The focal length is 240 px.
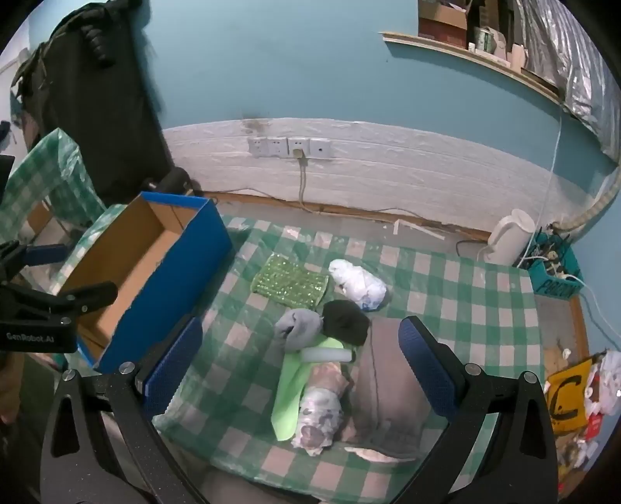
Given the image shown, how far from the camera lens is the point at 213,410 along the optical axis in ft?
0.796

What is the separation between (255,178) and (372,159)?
50.8 centimetres

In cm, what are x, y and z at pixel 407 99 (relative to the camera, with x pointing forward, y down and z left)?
(58.3, -47.0, -33.4)

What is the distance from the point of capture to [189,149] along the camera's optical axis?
3.233 ft

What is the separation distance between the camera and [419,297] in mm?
340

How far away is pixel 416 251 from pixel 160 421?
47.4 cm

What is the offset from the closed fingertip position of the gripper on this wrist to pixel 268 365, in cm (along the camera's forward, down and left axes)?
(16.4, 11.7, 4.5)

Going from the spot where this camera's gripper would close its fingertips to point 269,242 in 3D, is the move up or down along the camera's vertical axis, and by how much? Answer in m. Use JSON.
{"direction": "up", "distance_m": 0.051}

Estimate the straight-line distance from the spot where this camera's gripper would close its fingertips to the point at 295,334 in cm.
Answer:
16.7

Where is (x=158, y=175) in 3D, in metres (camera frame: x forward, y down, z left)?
(1.002, -0.379, 0.712)

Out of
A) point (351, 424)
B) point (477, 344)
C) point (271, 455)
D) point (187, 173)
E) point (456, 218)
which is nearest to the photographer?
point (271, 455)

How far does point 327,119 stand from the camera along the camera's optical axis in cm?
72.5

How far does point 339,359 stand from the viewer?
28.6 cm

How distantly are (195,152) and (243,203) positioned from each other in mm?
350

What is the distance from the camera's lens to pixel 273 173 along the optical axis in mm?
968

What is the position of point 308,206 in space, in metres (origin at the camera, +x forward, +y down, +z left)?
(1.035, -0.194, -0.035)

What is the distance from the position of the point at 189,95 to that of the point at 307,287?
0.935m

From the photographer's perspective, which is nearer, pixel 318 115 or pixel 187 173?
pixel 318 115

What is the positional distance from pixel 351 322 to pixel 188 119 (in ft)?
3.417

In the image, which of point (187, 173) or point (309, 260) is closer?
point (309, 260)

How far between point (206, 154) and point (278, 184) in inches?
14.81

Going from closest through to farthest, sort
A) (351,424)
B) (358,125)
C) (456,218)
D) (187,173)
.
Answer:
(351,424), (358,125), (456,218), (187,173)

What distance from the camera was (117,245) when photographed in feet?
1.261

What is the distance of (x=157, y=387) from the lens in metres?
0.061

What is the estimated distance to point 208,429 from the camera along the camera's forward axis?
0.222m

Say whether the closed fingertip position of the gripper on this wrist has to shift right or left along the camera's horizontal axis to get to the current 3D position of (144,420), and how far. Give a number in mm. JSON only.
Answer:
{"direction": "left", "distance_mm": 43}

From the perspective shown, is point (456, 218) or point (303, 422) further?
point (456, 218)
